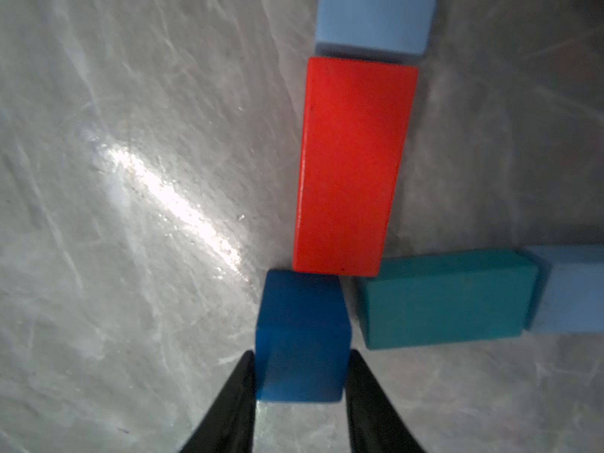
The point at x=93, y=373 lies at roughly 116 mm from the camera.
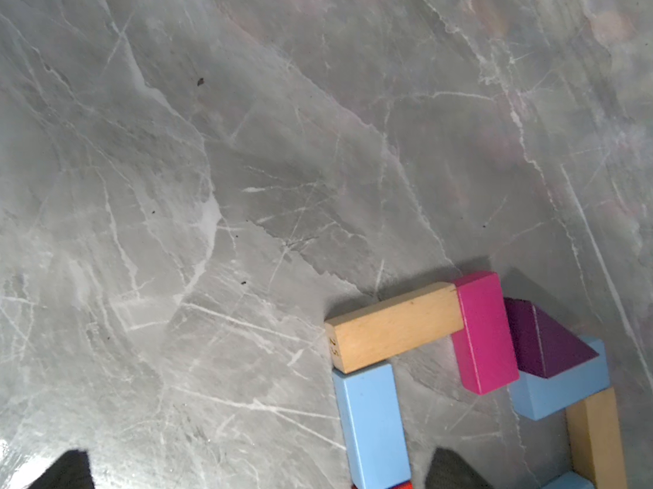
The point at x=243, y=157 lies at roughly 201 mm from the camera.
